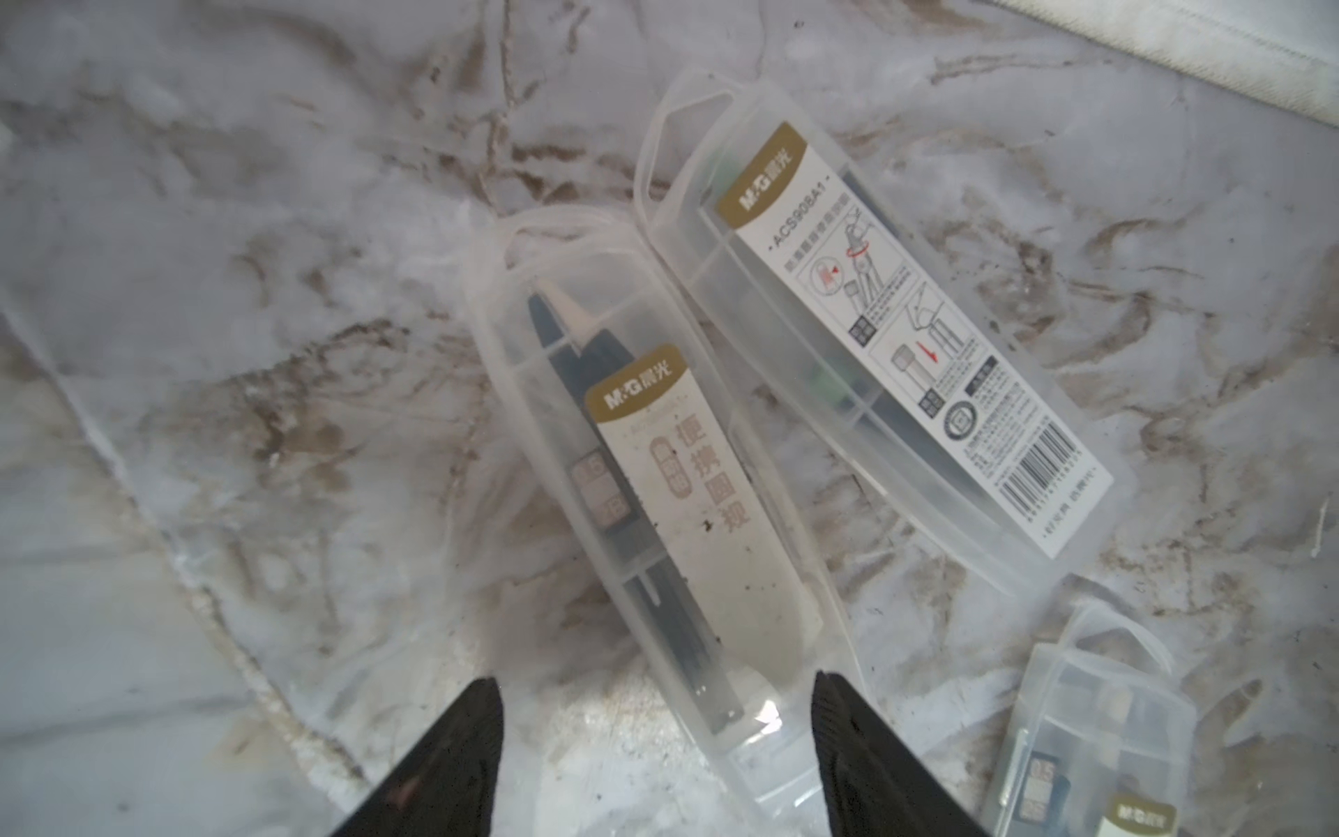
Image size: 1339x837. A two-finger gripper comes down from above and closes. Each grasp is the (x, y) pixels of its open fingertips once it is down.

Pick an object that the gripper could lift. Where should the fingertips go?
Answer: [[623, 570], [779, 464]]

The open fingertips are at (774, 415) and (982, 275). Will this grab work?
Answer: Yes

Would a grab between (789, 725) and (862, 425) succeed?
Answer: No

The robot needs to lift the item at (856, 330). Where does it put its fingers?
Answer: [[832, 430], [951, 287]]

